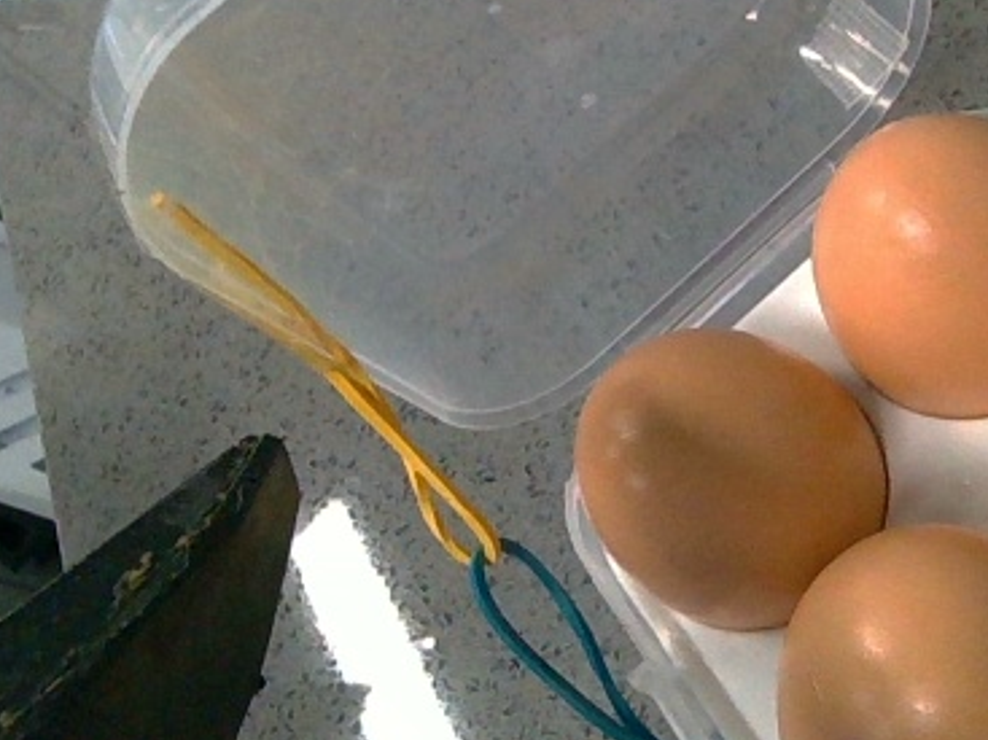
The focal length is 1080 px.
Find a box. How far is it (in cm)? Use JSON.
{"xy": [679, 22], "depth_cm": 28.3}
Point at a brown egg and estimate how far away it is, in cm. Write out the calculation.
Pixel: (703, 488)
Endpoints: (623, 566), (824, 371)
Span in pixels = √((824 - 623)² + (566 - 371)²) = 280 px
True span ≈ 4.2 cm
Distance from the camera = focal length · true span / span in pixels = 1080 · 4.2 / 280 = 16.2 cm
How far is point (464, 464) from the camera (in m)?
0.27
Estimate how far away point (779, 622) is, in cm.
15.7
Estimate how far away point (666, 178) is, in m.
0.28
